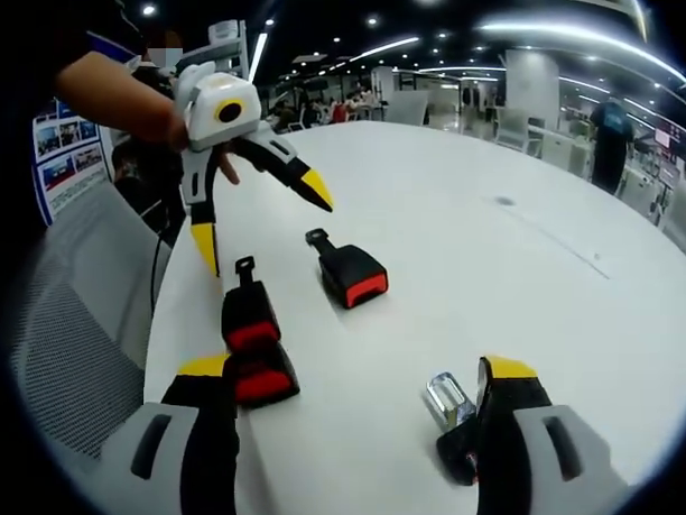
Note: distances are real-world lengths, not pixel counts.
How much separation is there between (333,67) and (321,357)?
705.2cm

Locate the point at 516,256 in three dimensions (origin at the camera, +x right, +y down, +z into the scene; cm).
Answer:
(22.8, -0.2, 25.3)

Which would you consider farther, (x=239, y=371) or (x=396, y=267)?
(x=396, y=267)

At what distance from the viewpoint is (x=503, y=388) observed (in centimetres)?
6.9

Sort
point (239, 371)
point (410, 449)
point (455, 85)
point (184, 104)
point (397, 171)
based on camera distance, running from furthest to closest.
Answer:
point (455, 85), point (397, 171), point (184, 104), point (239, 371), point (410, 449)

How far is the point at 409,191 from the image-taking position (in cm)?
44.8

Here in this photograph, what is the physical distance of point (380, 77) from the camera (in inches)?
182.07

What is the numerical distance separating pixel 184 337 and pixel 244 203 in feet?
1.204

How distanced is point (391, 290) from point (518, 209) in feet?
1.088

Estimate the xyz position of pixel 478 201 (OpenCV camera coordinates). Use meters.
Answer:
(0.254, -0.106, 0.389)

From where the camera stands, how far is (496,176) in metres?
0.500

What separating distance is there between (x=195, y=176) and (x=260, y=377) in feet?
0.623

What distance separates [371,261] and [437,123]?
5650 mm

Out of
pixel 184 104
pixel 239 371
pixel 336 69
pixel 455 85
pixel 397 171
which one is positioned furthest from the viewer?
pixel 336 69

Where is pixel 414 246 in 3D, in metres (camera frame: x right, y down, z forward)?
(0.091, -0.015, 0.296)

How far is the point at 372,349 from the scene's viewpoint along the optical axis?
187 millimetres

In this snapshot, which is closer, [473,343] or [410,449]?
[410,449]

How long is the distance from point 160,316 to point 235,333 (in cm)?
16.1

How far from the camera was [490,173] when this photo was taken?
52.4 centimetres

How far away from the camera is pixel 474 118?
4.045 metres

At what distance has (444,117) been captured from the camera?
14.832ft

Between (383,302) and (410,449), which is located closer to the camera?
(410,449)

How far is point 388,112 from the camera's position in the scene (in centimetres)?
167.5
